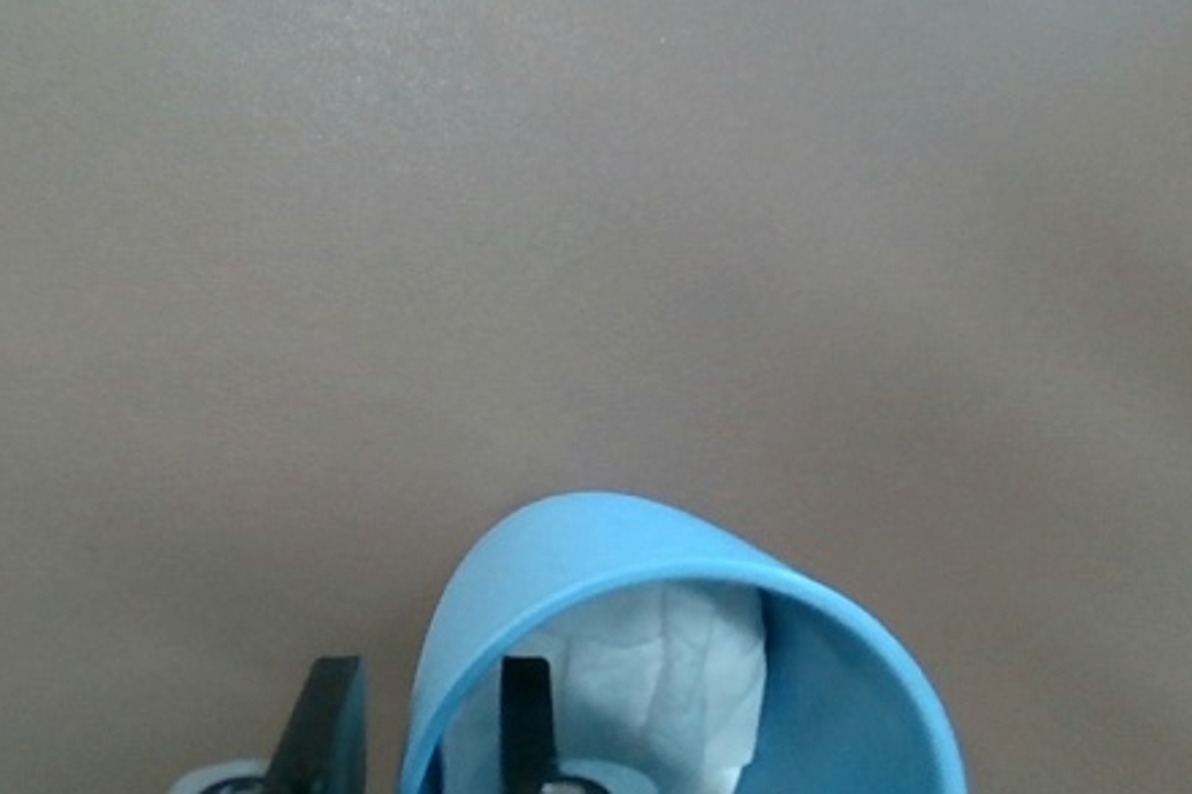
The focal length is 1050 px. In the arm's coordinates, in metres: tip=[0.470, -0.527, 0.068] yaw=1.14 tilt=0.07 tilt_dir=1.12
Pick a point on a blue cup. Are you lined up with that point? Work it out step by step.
Blue cup: at (857, 746)
Going straight down, the gripper lands at: (430, 720)
Error right in the picture ≈ 0.072 m
Error up in the picture ≈ -0.012 m
Picture right, in the arm's axes = (cos(yaw), sin(yaw)) = (cos(1.14), sin(1.14)) = (0.418, 0.909)
Picture up, in the arm's axes = (-sin(yaw), cos(yaw)) = (-0.909, 0.418)
Move = error right × picture right + error up × picture up = 0.072 × (0.418, 0.909) + (-0.012) × (-0.909, 0.418) = (0.041, 0.060) m
Goal = tip + move = (0.470, -0.527) + (0.041, 0.060) = (0.511, -0.467) m
Length of the move = √(0.041² + 0.060²) = 0.073 m
Lined up (within 0.02 m)? 0.073 ≥ 0.02, so no
